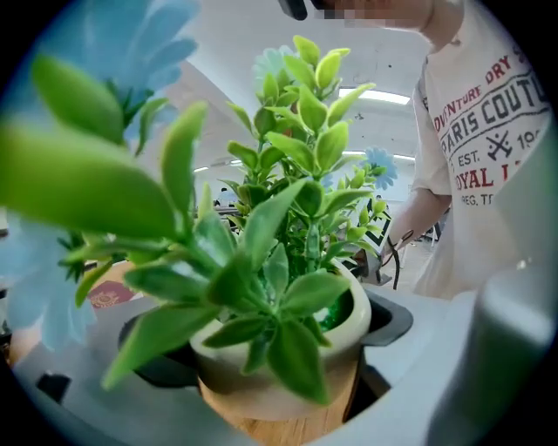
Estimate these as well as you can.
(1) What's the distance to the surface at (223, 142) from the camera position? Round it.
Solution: 3.8 m
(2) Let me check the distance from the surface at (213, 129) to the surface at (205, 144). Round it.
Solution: 0.9 m
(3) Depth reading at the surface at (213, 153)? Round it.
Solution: 4.4 m
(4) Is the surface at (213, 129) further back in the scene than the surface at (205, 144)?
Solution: no
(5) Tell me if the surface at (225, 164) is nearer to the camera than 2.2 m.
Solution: no
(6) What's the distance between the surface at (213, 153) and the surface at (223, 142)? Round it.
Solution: 0.9 m
